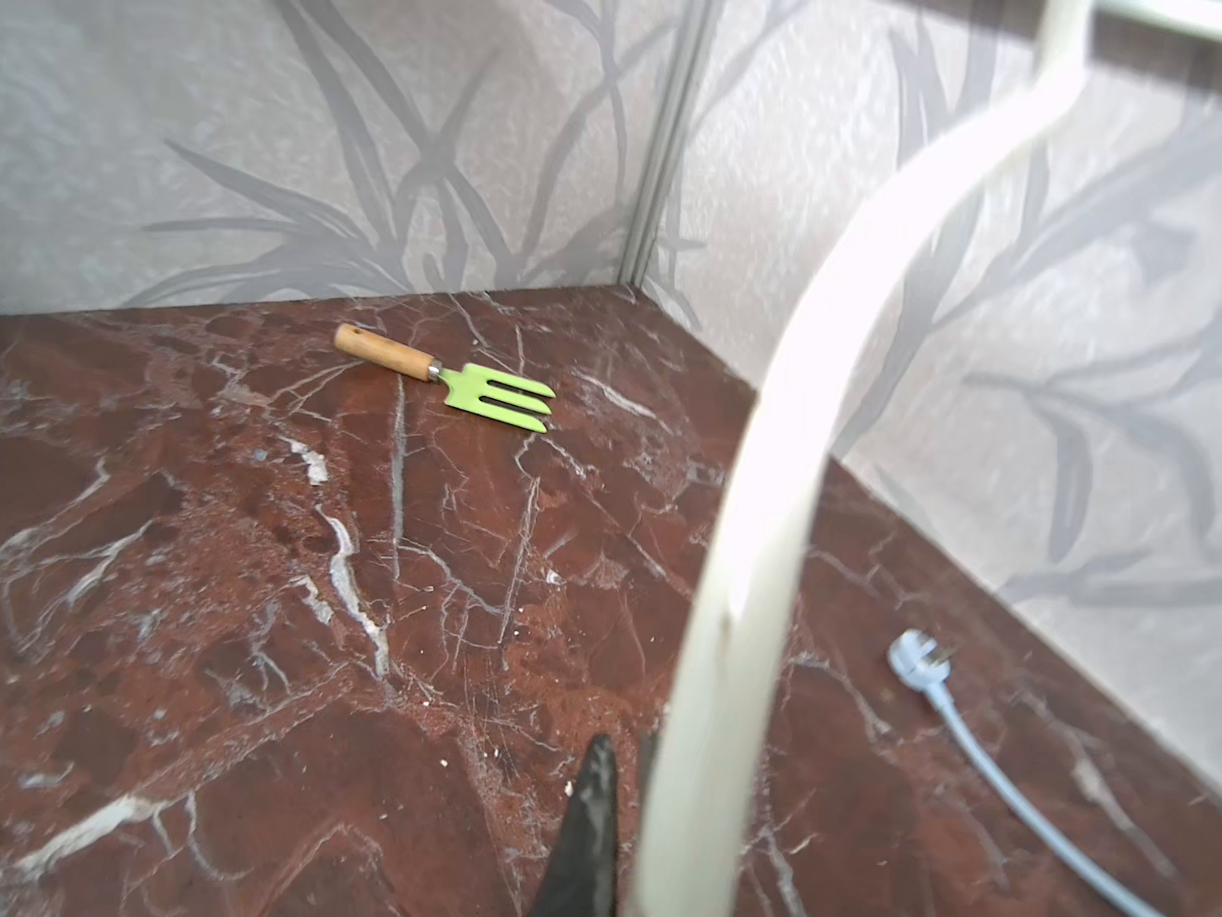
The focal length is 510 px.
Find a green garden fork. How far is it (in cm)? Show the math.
Location: (475, 393)
Edges: (336, 345), (550, 411)
Span in pixels = sqrt((550 - 336)^2 + (411 - 345)^2) = 224 px
Physical span: about 18.8 cm
Distance from the camera = focal length * physical span / span in pixels = 510 * 18.8 / 224 = 42.8 cm
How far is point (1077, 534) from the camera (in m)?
0.45
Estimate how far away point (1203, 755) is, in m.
0.41
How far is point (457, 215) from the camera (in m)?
0.59
